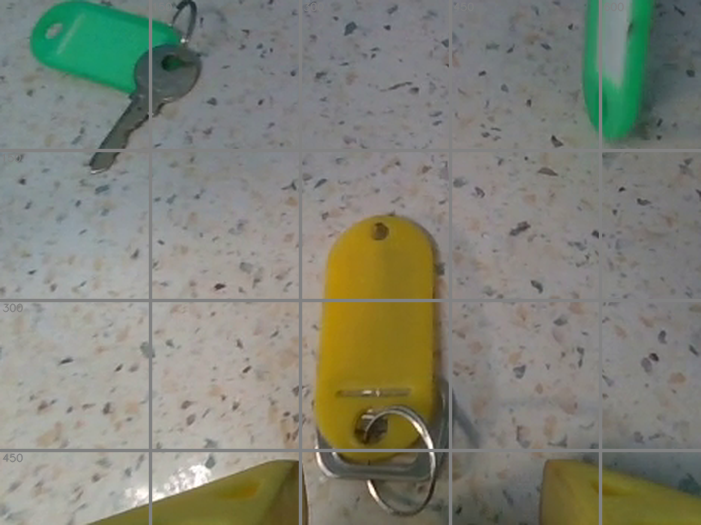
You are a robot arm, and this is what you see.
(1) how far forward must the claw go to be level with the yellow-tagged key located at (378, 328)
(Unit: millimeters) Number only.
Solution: 26
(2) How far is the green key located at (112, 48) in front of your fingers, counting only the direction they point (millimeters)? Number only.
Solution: 99
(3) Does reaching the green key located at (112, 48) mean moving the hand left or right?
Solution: left
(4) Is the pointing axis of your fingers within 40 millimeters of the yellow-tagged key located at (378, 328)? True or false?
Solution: True
